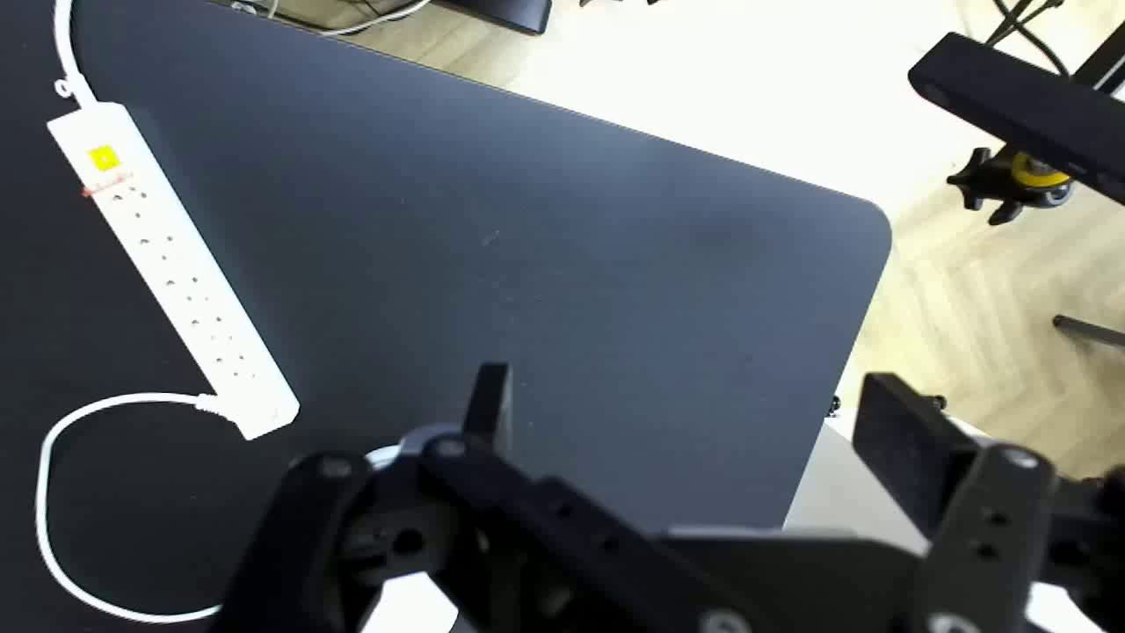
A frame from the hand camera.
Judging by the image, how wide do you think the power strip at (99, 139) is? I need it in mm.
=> 64
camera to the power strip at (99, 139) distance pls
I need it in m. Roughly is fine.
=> 0.56
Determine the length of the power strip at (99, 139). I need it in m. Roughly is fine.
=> 0.32
